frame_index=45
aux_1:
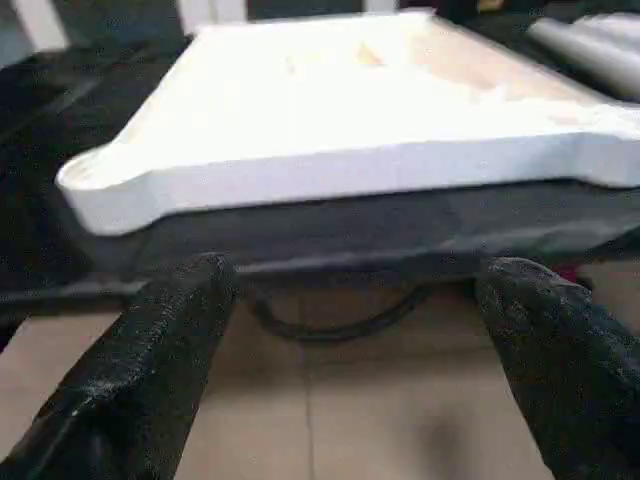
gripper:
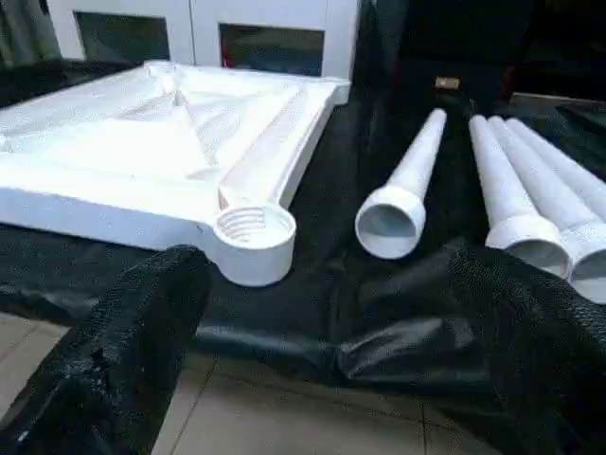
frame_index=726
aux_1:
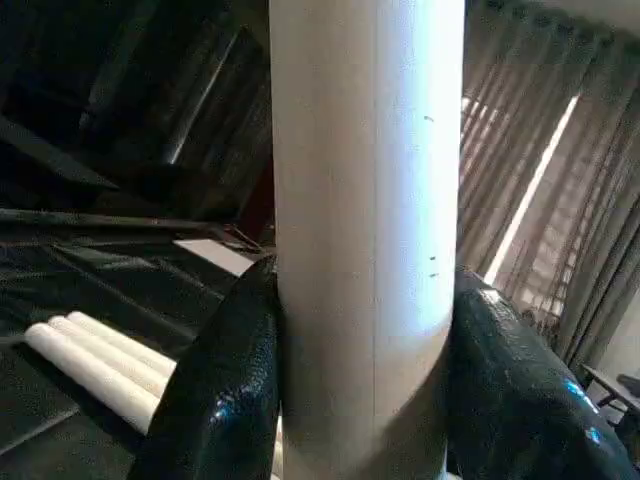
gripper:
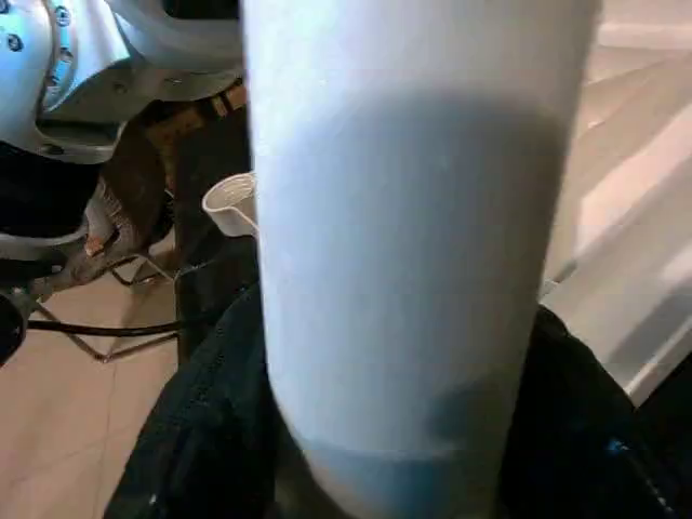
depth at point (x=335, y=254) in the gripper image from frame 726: 6.0 cm
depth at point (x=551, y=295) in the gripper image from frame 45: 7.2 cm
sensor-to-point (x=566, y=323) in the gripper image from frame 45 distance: 6.6 cm
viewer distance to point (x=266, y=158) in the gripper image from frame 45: 37.9 cm
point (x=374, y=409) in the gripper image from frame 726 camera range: 6.8 cm
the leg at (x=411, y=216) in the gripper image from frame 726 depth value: 5.6 cm
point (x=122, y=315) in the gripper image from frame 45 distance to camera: 6.9 cm
